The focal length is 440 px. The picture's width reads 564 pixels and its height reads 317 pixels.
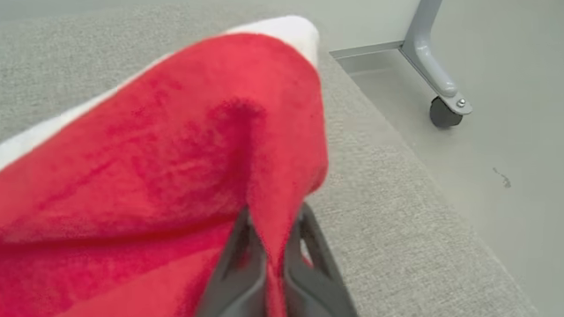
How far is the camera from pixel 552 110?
1041 millimetres

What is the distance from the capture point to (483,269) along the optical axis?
226mm

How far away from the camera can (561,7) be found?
1.327 m

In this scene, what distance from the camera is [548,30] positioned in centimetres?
125.4

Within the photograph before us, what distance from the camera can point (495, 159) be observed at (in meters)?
0.895

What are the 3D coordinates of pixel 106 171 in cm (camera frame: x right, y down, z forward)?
(-5.0, 0.4, 12.2)

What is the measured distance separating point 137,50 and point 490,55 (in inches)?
41.52

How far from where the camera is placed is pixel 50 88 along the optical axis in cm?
24.6

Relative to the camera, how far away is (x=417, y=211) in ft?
0.800

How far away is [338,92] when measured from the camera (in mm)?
306

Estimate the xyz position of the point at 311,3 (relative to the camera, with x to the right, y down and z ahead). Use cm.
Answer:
(4.9, -26.1, 75.2)

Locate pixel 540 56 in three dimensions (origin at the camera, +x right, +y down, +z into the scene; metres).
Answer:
(0.675, -0.265, 1.174)

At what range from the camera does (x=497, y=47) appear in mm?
1152

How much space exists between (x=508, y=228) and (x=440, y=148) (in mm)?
194

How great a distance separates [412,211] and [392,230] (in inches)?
0.80
